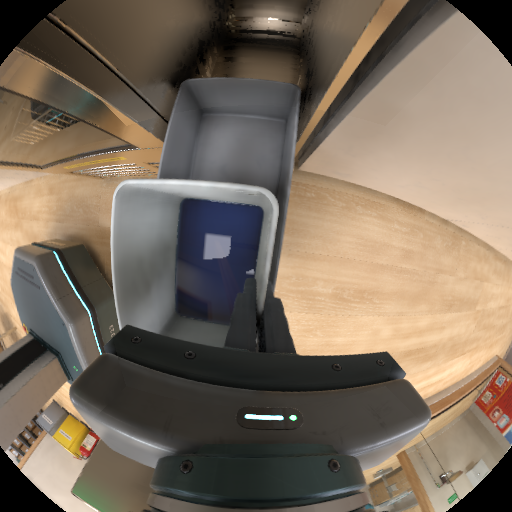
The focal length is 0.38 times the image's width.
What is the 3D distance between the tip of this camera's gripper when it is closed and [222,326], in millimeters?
113

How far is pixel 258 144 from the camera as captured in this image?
0.871 feet

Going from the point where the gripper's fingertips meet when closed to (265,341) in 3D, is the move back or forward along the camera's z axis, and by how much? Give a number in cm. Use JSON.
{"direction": "back", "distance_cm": 10.7}

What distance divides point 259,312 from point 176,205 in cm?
18.4

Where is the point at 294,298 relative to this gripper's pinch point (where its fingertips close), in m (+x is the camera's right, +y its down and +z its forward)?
(0.114, 0.092, 0.354)

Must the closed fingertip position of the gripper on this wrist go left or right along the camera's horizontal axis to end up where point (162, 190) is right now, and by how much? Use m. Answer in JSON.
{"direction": "left", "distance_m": 0.088}

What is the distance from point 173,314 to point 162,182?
0.721 ft

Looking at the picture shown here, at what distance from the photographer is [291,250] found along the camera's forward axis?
530 mm

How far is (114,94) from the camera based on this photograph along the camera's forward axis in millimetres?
86

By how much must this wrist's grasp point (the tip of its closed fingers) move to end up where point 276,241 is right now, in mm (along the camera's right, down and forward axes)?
(23, -53, 19)

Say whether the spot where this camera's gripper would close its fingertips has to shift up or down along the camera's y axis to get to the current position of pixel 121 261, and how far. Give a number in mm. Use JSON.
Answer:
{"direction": "up", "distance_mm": 31}

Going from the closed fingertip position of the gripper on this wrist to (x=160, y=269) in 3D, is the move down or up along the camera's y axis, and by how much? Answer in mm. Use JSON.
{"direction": "up", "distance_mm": 19}

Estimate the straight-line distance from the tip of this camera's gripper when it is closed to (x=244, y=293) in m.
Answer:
0.048

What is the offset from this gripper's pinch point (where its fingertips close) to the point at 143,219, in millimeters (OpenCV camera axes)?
(-109, -71, -45)

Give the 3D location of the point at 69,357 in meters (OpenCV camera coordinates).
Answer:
(-0.587, 0.320, 0.336)

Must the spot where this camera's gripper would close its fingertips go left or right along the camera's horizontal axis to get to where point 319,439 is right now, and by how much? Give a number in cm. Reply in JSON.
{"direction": "right", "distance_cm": 1.6}

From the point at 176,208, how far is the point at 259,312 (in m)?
0.183

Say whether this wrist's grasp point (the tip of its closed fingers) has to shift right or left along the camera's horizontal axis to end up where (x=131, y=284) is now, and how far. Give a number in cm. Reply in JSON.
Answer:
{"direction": "left", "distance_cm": 11.8}

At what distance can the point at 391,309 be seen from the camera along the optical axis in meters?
0.572

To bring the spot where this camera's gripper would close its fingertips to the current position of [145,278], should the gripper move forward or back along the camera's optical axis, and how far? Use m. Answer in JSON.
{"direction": "back", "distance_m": 0.026}
